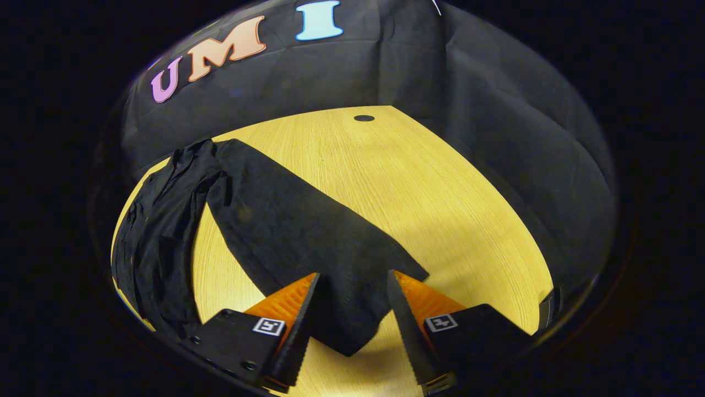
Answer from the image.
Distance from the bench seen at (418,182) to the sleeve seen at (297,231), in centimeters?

17

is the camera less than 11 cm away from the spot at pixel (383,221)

No

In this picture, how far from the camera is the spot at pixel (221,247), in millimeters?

177

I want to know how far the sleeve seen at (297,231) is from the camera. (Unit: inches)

7

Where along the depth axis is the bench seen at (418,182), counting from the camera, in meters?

0.23

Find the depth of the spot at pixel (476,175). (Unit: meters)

0.24

